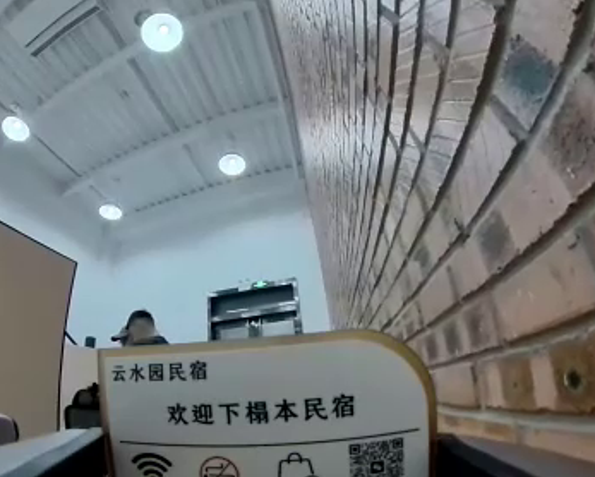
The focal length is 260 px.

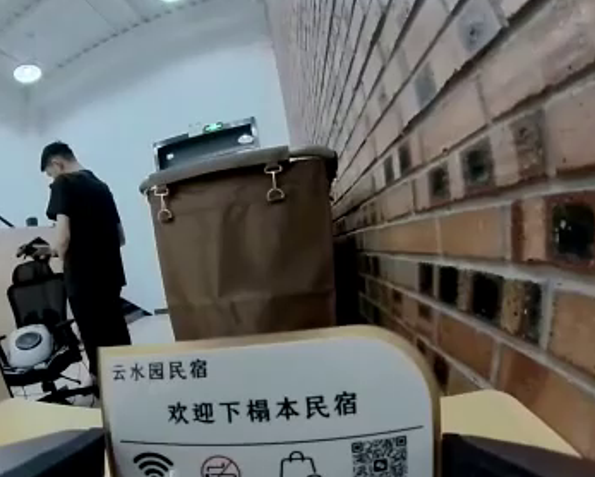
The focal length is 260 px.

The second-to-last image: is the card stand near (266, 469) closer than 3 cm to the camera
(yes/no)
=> No
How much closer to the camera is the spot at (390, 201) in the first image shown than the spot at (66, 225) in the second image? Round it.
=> 51 cm
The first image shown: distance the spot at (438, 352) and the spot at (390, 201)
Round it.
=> Approx. 28 cm
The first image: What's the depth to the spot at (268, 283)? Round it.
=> Approx. 500 cm
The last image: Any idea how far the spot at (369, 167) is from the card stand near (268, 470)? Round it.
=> Approx. 58 cm
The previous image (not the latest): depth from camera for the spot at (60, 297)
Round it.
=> Approx. 101 cm
